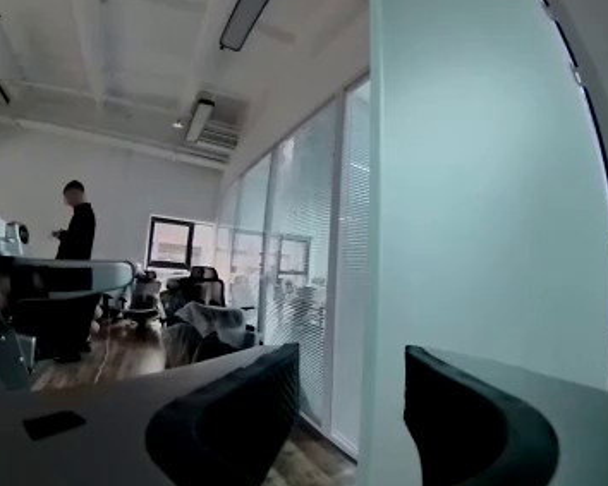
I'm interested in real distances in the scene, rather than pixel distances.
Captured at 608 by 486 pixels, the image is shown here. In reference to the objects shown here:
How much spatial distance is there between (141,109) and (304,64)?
337.1 centimetres

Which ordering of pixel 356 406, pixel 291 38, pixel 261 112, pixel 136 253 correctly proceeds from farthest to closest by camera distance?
pixel 136 253 > pixel 261 112 > pixel 291 38 > pixel 356 406

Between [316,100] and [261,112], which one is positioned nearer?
[316,100]

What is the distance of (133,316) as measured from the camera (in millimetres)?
3566

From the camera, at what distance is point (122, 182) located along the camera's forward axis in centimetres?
413.9

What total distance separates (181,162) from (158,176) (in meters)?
0.470

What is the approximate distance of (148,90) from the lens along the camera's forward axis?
11.455 feet

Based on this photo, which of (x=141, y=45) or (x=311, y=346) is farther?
(x=141, y=45)

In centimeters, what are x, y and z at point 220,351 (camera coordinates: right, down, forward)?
(-52.7, 67.0, 157.5)

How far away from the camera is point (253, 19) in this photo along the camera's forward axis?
1522 mm

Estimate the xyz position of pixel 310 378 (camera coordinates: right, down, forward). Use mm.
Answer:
(21, 938, 1714)

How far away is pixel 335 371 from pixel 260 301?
1325 mm

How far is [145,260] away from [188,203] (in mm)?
1261

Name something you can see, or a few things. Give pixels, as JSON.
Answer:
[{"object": "glass door", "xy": [478, 155]}, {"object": "person", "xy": [71, 229]}]

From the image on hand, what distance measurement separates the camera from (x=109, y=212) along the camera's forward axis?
407.3 centimetres

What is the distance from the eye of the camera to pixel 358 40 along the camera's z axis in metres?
1.521

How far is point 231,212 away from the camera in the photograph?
4.069 metres

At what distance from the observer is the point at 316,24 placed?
2.139m
